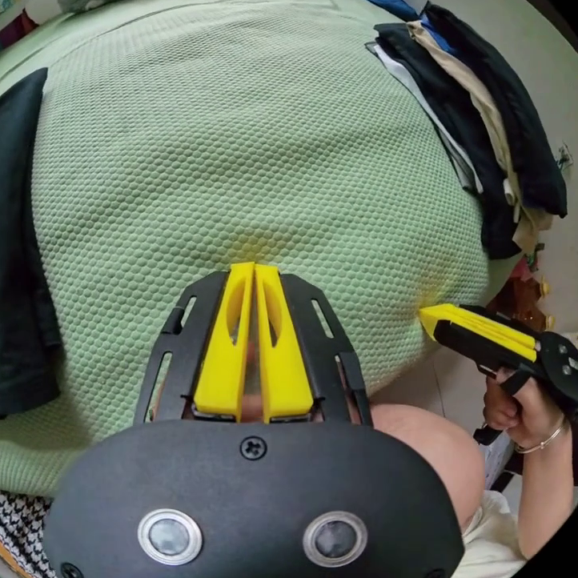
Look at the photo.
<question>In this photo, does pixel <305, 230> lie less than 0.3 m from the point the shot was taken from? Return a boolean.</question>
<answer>true</answer>
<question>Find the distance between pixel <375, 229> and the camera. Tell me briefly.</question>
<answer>Maybe 0.181 m.</answer>
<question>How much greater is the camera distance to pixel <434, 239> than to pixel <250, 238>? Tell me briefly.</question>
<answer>Something like 0.043 m.</answer>
